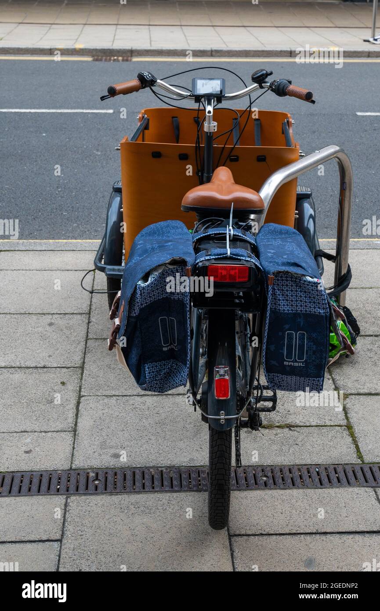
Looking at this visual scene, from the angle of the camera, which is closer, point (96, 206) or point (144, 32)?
point (96, 206)

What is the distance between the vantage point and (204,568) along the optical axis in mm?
2768

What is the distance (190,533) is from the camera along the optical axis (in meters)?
2.94

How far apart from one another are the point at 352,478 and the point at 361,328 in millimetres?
1489

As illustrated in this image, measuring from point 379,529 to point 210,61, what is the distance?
10.9 meters

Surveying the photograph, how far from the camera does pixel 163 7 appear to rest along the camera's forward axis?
1653 centimetres

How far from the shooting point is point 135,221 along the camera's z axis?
4.02 metres

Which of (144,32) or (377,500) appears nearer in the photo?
(377,500)

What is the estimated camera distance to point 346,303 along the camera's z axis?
191 inches

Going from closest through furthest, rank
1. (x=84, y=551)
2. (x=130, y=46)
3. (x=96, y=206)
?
(x=84, y=551) → (x=96, y=206) → (x=130, y=46)

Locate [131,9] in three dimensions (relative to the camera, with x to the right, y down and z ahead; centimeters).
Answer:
(-143, -719, 1628)

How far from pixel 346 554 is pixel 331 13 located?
53.1ft

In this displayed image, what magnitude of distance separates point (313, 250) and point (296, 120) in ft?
16.3

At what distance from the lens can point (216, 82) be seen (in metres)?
3.85

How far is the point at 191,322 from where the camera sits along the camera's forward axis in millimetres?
2850

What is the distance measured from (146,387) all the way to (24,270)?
2.98 meters

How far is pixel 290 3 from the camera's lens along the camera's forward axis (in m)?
17.4

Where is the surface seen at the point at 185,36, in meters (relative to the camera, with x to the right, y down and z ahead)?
(-0.09, -5.55, 13.83)

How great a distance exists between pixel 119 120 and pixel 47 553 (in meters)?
7.04

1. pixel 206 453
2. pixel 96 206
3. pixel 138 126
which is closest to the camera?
pixel 206 453

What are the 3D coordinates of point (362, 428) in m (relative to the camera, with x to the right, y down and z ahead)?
(0.92, 0.66, 3.60)

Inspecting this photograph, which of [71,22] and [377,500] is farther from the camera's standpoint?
[71,22]

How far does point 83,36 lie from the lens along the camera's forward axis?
1356 cm
